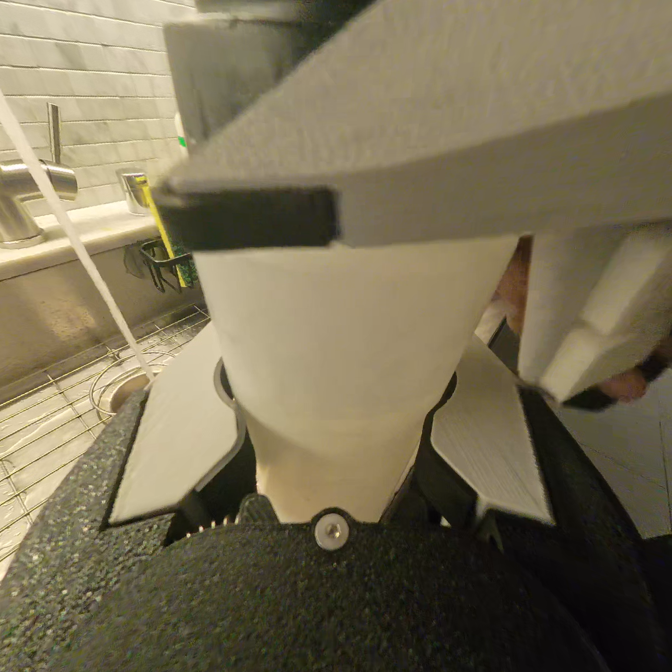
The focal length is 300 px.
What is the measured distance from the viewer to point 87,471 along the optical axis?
0.216 ft

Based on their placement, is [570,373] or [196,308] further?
[196,308]

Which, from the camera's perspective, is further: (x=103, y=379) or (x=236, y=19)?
(x=103, y=379)

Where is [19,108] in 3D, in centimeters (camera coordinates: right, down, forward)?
(-40.7, -29.2, 39.7)

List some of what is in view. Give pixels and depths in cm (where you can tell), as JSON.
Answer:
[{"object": "white plastic bottle", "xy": [333, 332], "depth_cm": 5.1}, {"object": "wire grid", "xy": [45, 409]}]

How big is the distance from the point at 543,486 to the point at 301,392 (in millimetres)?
55

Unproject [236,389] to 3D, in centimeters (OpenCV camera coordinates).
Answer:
(-2.6, 1.4, 7.9)

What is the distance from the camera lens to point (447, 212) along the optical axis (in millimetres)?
29

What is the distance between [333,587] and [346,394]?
0.103ft

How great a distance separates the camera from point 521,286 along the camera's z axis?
0.284ft

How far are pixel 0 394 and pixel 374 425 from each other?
57.5 centimetres

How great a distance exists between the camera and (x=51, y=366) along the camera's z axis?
44.9 cm

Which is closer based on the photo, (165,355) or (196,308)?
(165,355)

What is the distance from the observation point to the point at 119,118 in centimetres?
47.7

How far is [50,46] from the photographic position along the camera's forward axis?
1.298 feet

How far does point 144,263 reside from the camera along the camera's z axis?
478 millimetres

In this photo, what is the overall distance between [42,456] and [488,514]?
501 mm

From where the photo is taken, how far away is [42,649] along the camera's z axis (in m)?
0.04
